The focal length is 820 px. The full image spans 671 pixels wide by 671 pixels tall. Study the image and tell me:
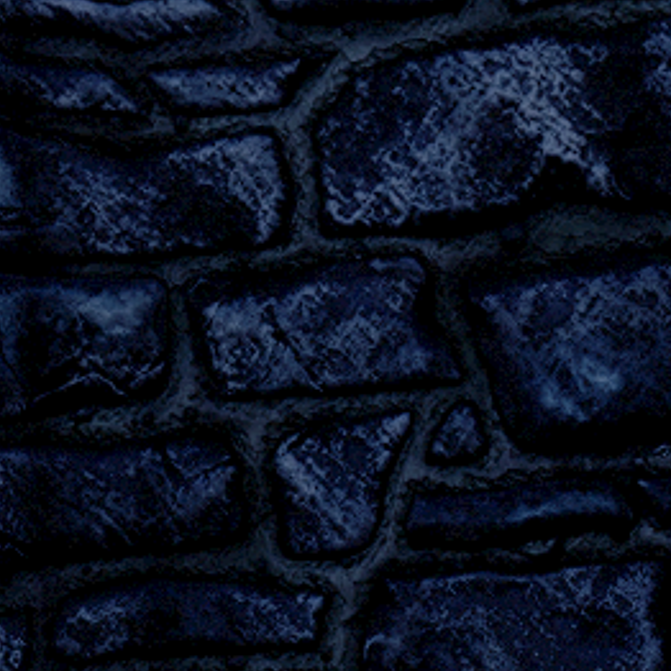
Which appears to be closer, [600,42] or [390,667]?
[390,667]

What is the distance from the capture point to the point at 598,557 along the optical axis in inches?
88.1

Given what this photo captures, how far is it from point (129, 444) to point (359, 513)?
665mm

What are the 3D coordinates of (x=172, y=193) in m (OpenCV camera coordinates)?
(-0.48, -0.40, 2.37)

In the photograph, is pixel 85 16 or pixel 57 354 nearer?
pixel 57 354

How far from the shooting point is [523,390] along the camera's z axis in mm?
2306

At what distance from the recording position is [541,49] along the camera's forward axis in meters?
2.47

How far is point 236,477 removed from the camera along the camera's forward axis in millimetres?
2246

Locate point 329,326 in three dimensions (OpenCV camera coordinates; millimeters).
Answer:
(-25, -17, 2322)

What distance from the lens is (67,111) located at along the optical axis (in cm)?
233

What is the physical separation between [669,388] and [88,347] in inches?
63.5

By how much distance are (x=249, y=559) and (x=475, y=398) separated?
2.52ft

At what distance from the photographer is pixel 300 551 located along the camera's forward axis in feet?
7.28

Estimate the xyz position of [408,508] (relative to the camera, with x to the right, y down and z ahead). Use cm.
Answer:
(19, 48, 224)

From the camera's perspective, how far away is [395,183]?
239 cm

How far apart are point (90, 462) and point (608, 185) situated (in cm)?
165

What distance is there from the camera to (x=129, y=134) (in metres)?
2.39

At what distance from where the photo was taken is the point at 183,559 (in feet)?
7.24

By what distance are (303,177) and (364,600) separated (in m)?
1.20

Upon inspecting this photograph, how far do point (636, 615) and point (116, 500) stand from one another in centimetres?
144

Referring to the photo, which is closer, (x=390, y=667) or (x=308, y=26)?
(x=390, y=667)
